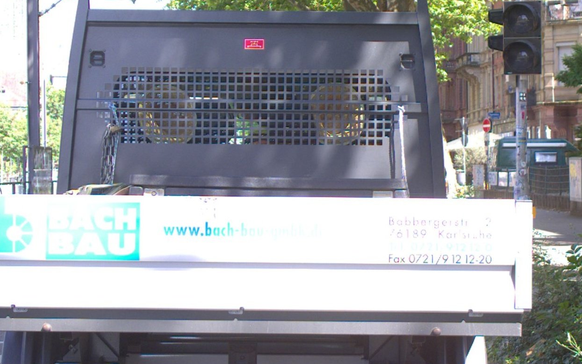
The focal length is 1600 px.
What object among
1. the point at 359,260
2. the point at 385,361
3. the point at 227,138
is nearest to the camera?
the point at 359,260

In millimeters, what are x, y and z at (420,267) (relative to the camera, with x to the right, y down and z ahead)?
(459, 301, 5709)

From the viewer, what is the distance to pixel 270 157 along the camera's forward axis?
814 cm

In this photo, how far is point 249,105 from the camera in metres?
8.14

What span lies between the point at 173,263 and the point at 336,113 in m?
2.58

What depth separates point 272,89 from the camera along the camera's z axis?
8.18 metres

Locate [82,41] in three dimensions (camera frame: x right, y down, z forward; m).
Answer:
(-1.04, -0.69, 8.01)

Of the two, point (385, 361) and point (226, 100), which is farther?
point (226, 100)

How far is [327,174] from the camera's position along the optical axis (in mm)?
8165

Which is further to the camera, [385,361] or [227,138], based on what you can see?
[227,138]

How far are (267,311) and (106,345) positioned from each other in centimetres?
65

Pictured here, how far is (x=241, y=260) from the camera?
5731 mm

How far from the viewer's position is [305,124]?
26.6 ft

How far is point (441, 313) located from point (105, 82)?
2.99 meters

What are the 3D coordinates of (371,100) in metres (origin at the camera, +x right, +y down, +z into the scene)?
(0.41, -0.41, 8.12)

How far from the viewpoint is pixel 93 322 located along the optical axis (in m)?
5.88

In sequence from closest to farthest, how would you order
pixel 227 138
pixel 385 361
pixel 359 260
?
pixel 359 260 < pixel 385 361 < pixel 227 138

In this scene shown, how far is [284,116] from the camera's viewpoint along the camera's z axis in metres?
8.13

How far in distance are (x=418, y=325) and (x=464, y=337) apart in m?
0.17

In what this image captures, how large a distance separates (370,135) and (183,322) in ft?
8.66

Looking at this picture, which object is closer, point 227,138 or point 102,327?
point 102,327

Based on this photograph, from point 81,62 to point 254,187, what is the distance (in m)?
1.09

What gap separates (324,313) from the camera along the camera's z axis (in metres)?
5.73
